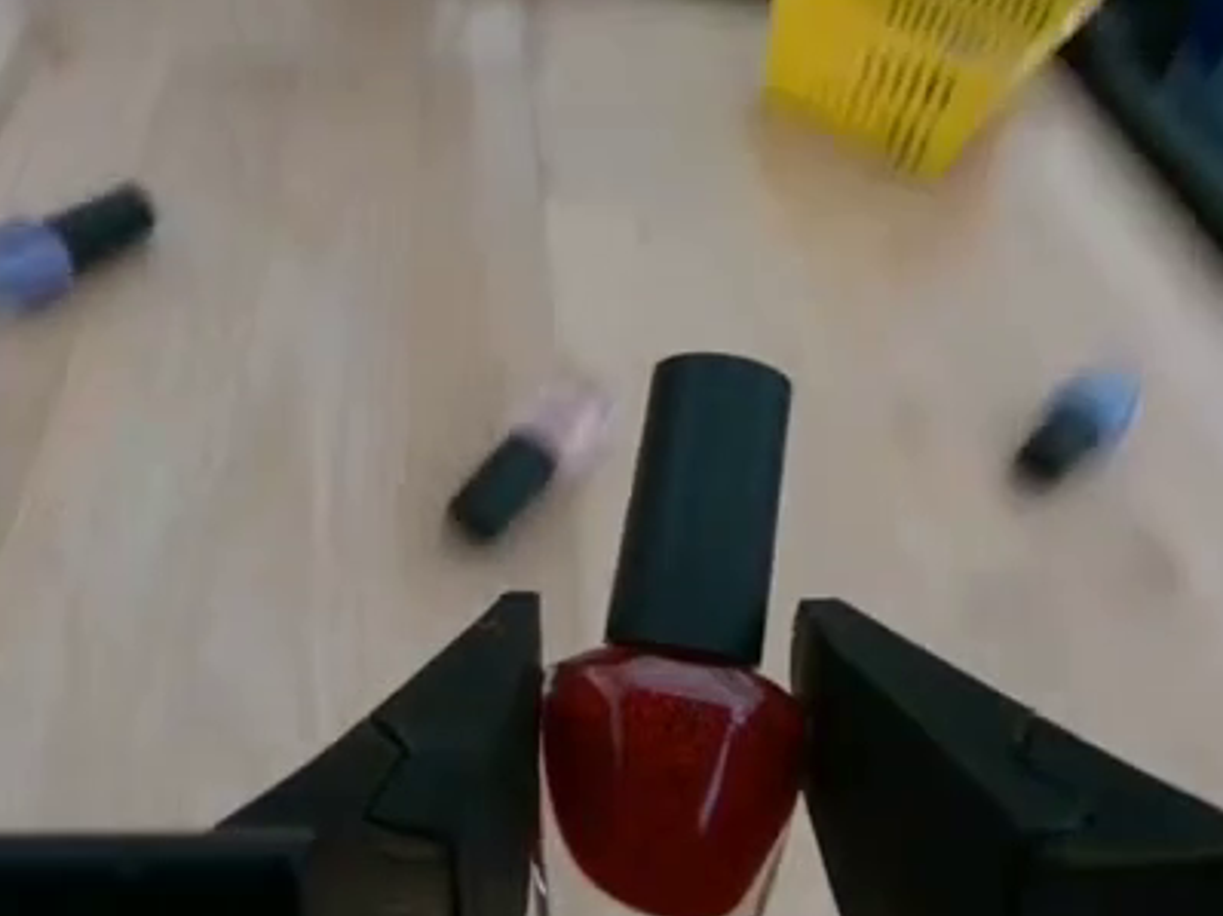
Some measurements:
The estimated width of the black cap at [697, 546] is 1.5 cm.
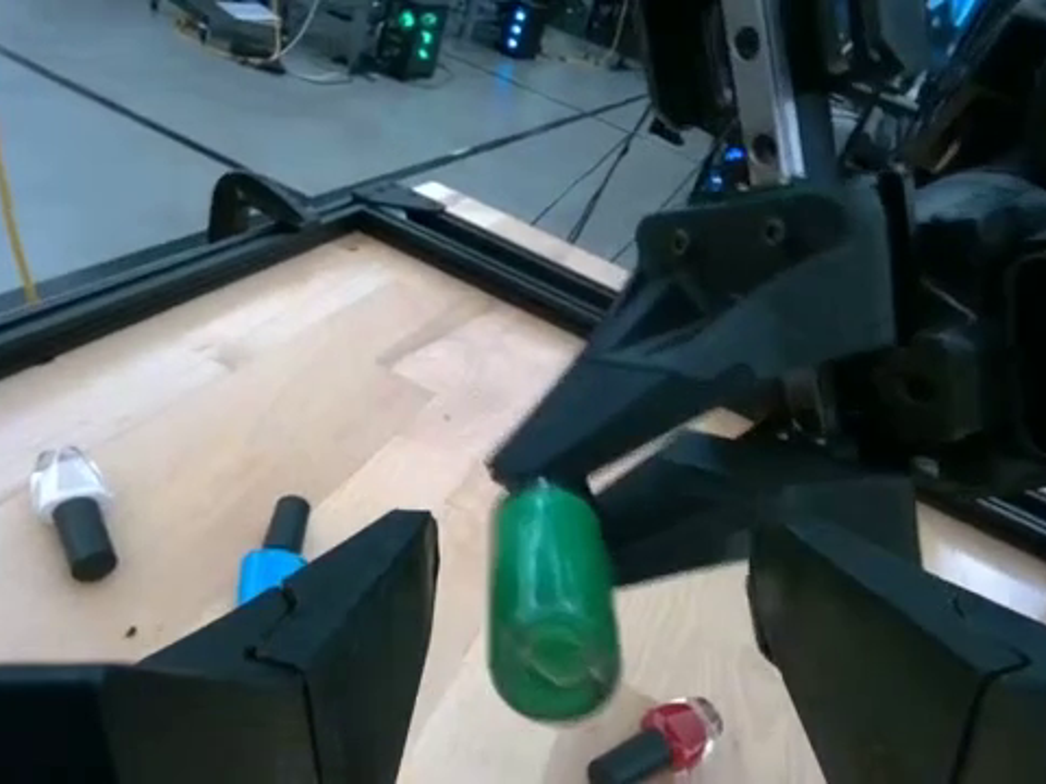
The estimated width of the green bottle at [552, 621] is 1.6 cm.
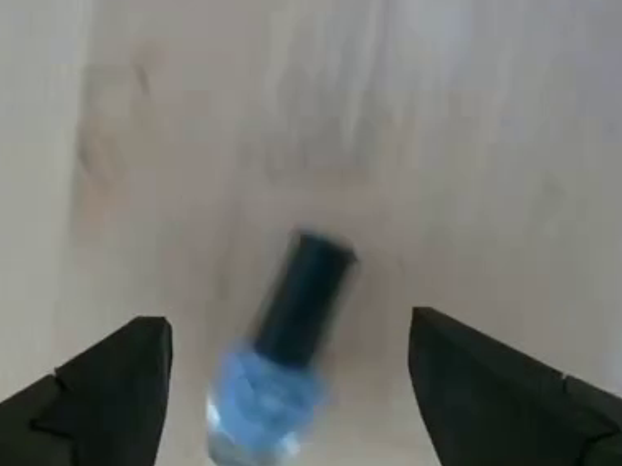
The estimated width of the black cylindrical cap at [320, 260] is 1.5 cm.
